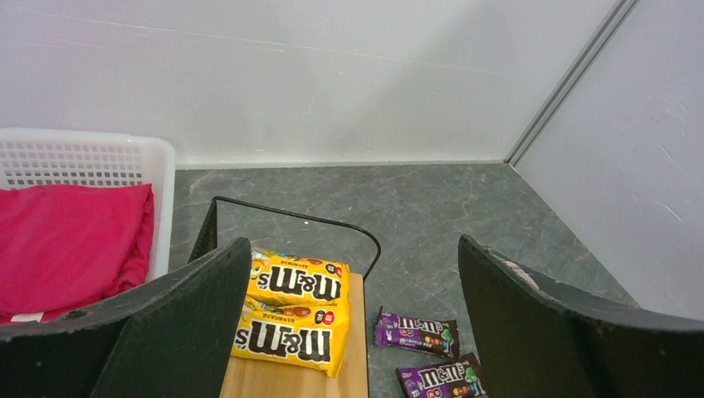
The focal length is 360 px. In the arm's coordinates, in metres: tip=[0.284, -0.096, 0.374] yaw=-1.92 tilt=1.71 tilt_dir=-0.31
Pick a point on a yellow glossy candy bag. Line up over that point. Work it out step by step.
Yellow glossy candy bag: pixel (294, 335)
Where the gripper would land: below the picture
Gap right in the picture ~ -0.008 m
Gap up in the picture ~ 0.044 m
Picture right, in the arm's axes = (cos(yaw), sin(yaw)) = (cos(-1.92), sin(-1.92)) = (-0.342, -0.940)
Picture up, in the arm's axes = (-sin(yaw), cos(yaw)) = (0.940, -0.342)
Move = gap right * picture right + gap up * picture up = -0.008 * (-0.342, -0.940) + 0.044 * (0.940, -0.342) = (0.044, -0.008) m
Target = tip + move = (0.284, -0.096) + (0.044, -0.008) = (0.328, -0.104) m
Distance to move = sqrt(0.044**2 + (-0.008)**2) = 0.045 m
Lined up before the move (within 0.02 m)? 0.045 >= 0.02, so no
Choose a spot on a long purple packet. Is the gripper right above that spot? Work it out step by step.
Long purple packet: pixel (412, 333)
Where the gripper would land: below the picture
Gap right in the picture ~ 0.171 m
Gap up in the picture ~ 0.155 m
Picture right, in the arm's axes = (cos(yaw), sin(yaw)) = (cos(-1.92), sin(-1.92)) = (-0.342, -0.940)
Picture up, in the arm's axes = (-sin(yaw), cos(yaw)) = (0.940, -0.342)
Move = gap right * picture right + gap up * picture up = 0.171 * (-0.342, -0.940) + 0.155 * (0.940, -0.342) = (0.087, -0.214) m
Target = tip + move = (0.284, -0.096) + (0.087, -0.214) = (0.371, -0.310) m
Distance to move = sqrt(0.087**2 + (-0.214)**2) = 0.231 m
Lined up (within 0.02 m)? 0.231 >= 0.02, so no
